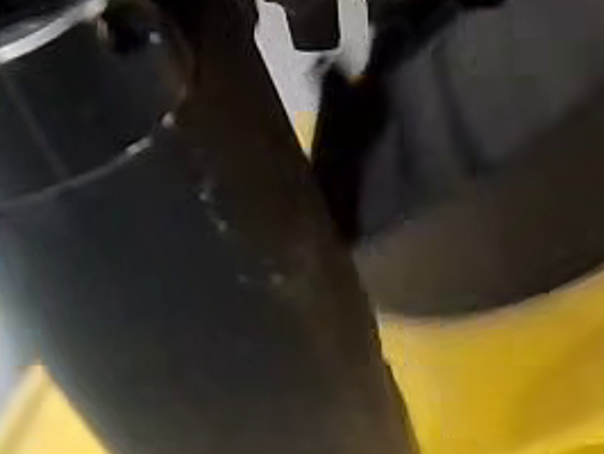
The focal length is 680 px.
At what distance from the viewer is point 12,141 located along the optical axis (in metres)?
0.055

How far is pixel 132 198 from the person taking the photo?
58mm

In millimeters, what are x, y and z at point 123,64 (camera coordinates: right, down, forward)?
(-14, -13, 54)

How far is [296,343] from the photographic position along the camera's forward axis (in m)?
0.070

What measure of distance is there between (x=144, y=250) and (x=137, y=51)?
17 millimetres

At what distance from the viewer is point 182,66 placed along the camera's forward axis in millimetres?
57

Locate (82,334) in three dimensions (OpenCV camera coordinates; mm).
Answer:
(-20, 10, 65)

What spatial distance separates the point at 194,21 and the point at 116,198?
0.054 feet

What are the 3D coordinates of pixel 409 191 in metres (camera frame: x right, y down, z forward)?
(0.032, -0.011, 0.201)

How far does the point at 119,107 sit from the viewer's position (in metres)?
0.055

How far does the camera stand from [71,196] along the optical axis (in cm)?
5.7

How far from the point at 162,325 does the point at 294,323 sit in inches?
0.51

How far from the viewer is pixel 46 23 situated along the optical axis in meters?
0.052

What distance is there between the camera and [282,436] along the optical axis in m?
0.074

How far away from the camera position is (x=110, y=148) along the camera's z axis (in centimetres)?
5.6
